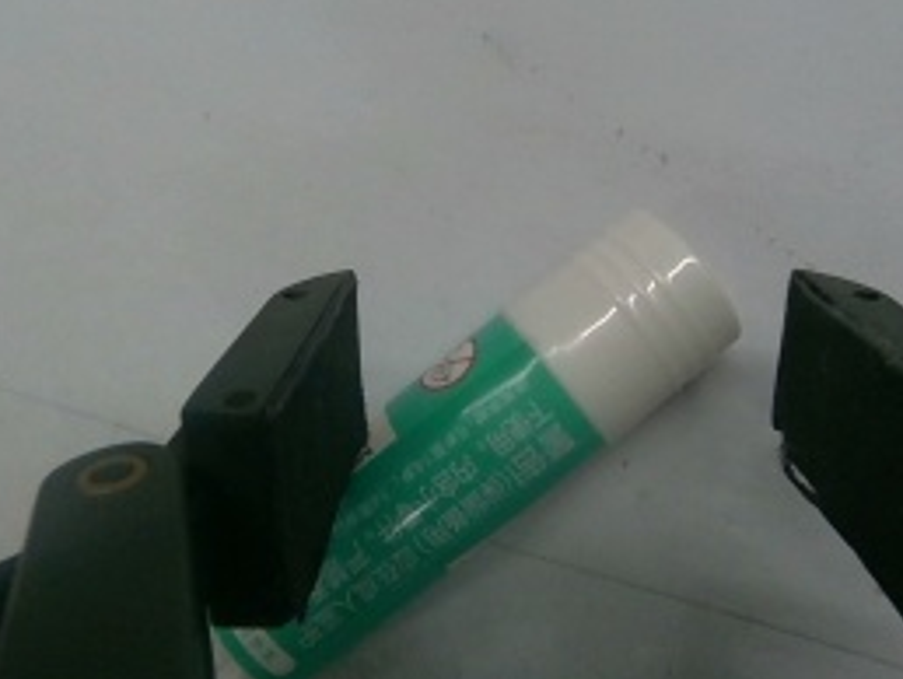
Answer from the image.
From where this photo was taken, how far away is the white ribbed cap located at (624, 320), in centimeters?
The white ribbed cap located at (624, 320) sits 10.4cm from the camera.
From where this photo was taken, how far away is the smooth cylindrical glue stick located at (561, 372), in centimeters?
The smooth cylindrical glue stick located at (561, 372) sits 10.3cm from the camera.
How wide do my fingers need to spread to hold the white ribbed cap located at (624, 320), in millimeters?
The span of the white ribbed cap located at (624, 320) from edge to edge is 25mm.
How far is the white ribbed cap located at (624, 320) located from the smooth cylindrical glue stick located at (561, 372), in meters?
The Euclidean distance from the white ribbed cap located at (624, 320) to the smooth cylindrical glue stick located at (561, 372) measures 0.011m.
